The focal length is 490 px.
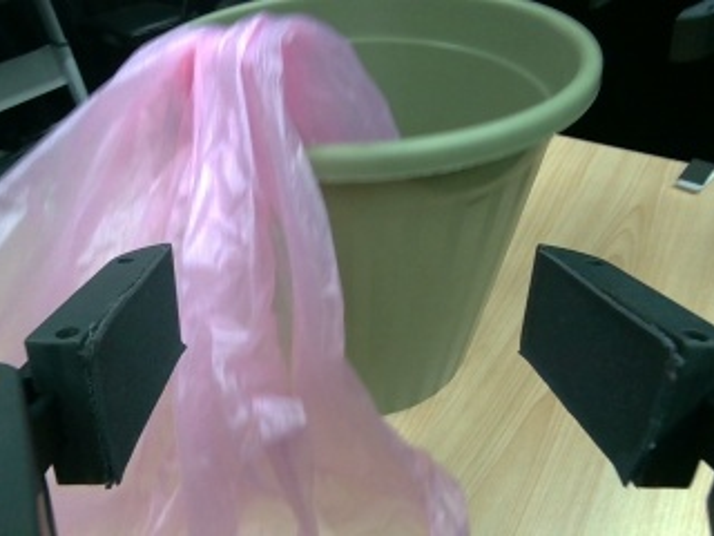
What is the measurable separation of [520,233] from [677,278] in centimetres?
11.9

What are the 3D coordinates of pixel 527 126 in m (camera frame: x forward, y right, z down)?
(0.171, 0.058, -0.049)

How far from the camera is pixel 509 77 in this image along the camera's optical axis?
28.1 centimetres

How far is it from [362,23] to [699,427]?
31.2cm

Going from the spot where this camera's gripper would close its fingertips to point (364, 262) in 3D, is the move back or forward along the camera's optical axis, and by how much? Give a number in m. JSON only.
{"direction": "forward", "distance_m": 0.088}

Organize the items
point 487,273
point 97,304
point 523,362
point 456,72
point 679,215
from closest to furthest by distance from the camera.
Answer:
point 97,304, point 487,273, point 456,72, point 523,362, point 679,215

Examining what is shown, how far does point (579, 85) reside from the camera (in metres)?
0.189

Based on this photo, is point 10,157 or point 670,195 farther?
point 10,157

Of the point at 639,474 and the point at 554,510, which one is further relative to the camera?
the point at 554,510

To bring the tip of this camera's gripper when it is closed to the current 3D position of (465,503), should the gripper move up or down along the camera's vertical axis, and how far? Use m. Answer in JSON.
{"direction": "down", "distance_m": 0.124}

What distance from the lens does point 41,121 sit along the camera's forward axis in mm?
1968

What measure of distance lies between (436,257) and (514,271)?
0.715ft

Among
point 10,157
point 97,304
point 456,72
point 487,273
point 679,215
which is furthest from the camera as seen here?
point 10,157

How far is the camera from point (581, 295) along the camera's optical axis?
0.088 metres

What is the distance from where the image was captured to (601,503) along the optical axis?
27.0 cm

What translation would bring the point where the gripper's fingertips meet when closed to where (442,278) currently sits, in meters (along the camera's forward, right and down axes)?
(0.111, 0.039, 0.002)

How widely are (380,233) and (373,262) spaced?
0.055ft

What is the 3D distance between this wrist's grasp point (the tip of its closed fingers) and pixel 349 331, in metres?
0.127

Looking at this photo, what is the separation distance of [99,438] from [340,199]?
0.124 metres

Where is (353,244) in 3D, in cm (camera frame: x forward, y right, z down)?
(19.1, -0.2, -0.9)

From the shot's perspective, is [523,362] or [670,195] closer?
[523,362]

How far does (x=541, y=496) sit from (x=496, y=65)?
0.243 meters

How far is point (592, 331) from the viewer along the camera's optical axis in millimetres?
86

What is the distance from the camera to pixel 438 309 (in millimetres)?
244

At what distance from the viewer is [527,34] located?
26.4 cm

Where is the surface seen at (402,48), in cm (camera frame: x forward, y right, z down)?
(32.1, 2.9, -14.4)

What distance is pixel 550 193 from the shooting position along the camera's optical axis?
0.484 meters
